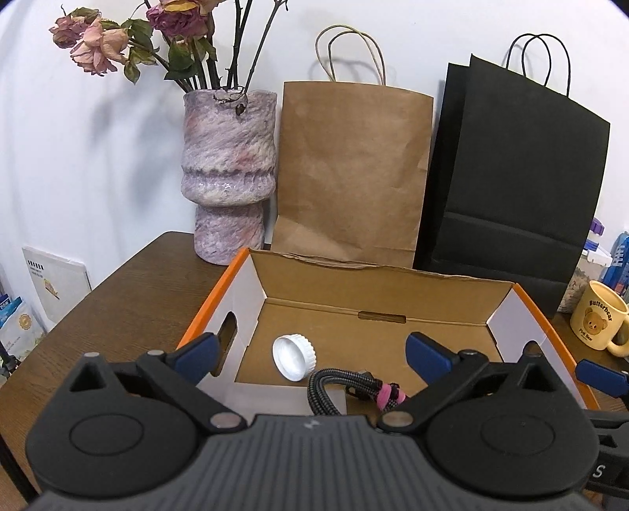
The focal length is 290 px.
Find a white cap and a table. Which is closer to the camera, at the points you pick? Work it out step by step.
White cap: at (295, 355), depth ≈ 24.0 cm
Table: at (130, 283), depth ≈ 34.6 cm
Comparison: 24.0 < 34.6
Closer to the camera: white cap
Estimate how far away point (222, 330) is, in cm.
23.9
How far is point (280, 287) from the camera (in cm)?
33.3
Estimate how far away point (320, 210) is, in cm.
40.0
